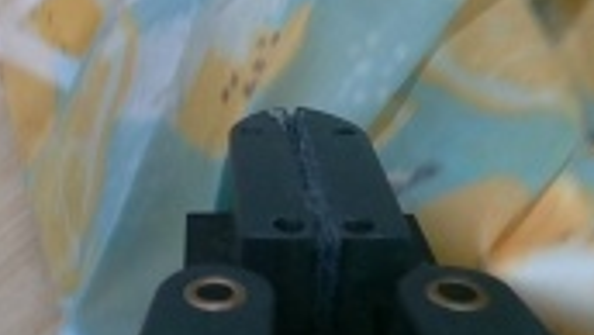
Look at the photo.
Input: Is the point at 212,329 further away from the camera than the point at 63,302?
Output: no
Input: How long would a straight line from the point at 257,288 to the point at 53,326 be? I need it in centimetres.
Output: 8.3 cm
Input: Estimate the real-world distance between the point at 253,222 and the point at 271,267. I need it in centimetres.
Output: 0.5 cm
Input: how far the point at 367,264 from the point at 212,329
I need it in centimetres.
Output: 2.1 cm
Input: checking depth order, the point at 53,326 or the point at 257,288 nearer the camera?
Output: the point at 257,288
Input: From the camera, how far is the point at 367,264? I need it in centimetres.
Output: 8.2 cm
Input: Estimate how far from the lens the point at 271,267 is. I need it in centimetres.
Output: 8.2 cm
